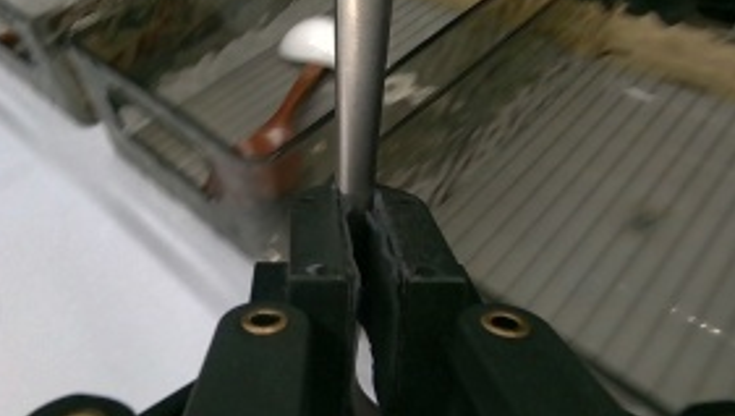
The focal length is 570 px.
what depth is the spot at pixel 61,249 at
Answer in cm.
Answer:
It's about 26.9 cm away.
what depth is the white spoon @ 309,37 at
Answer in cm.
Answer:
It's about 36.2 cm away.
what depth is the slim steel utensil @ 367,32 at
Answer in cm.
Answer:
It's about 8.0 cm away.
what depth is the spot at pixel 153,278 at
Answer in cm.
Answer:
It's about 25.6 cm away.
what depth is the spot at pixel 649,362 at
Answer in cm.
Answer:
It's about 22.9 cm away.
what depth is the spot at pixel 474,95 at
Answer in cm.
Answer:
It's about 24.7 cm away.
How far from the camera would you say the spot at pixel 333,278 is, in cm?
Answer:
Looks like 7.3 cm.
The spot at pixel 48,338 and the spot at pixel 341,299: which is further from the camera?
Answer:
The spot at pixel 48,338 is further.
